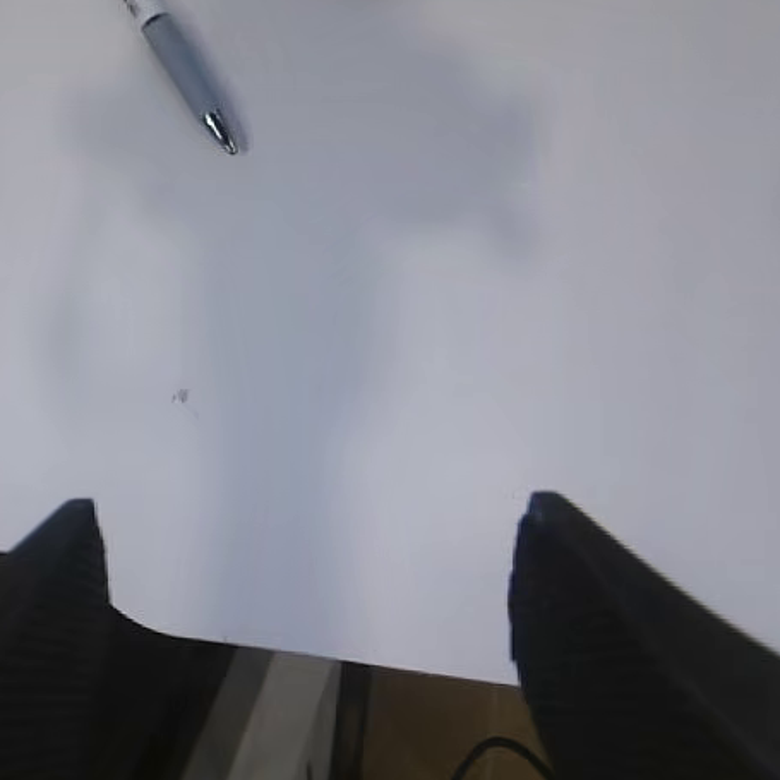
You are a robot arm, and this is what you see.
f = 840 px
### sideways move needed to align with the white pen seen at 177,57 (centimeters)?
Left by 4.2 centimetres.

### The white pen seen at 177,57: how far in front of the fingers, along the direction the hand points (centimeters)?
22.6 centimetres.

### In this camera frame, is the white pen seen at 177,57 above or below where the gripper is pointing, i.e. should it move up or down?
Up.

